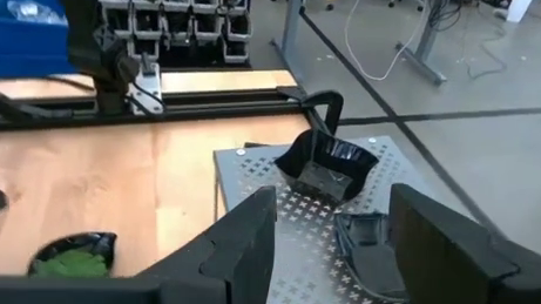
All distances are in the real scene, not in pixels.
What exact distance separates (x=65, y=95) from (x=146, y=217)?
0.342 meters

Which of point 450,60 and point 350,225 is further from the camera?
point 450,60

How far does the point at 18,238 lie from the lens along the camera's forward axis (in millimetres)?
496

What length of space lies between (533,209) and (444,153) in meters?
0.535

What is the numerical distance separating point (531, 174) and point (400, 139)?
77.2 cm

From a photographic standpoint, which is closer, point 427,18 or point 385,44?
point 427,18

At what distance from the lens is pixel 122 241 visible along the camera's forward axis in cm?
51.0

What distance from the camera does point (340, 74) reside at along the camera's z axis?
2.811m

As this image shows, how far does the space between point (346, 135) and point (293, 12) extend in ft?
3.463

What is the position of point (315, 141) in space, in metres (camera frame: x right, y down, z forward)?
(0.050, -0.012, 0.421)

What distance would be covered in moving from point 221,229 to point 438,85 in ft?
10.223

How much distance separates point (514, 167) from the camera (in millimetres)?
2161

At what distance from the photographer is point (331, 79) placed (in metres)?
2.729

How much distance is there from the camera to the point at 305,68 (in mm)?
2815

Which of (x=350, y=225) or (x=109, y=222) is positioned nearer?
(x=350, y=225)

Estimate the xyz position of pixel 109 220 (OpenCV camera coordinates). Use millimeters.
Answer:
(-218, 92, 532)

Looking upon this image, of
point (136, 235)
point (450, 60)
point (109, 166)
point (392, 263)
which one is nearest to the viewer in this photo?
point (392, 263)

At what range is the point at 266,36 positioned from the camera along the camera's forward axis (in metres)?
3.130

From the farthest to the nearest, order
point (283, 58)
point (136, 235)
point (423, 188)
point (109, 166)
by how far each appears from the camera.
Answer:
point (283, 58) > point (109, 166) > point (136, 235) > point (423, 188)

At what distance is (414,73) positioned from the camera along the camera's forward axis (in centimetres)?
296.8

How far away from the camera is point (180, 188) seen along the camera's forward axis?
59.2 centimetres

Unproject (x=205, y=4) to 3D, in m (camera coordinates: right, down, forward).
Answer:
(-0.377, -0.872, 2.218)

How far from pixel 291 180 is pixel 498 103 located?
2.902m
